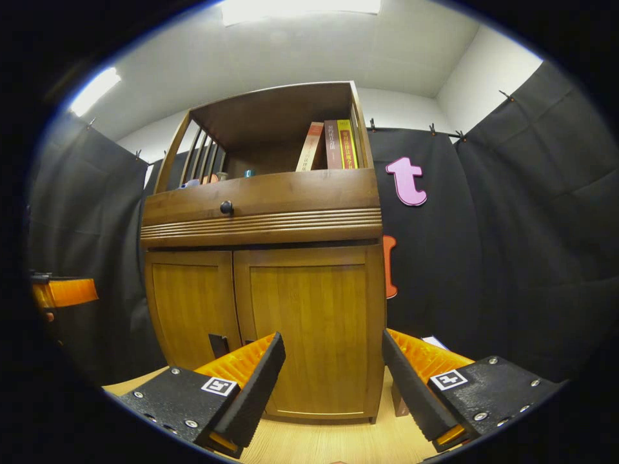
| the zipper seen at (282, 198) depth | no zipper in view |
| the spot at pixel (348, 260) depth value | 14.2 inches |
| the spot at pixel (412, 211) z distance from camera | 32.8 inches |
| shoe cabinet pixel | (264, 284) |
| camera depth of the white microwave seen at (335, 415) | white microwave not visible |
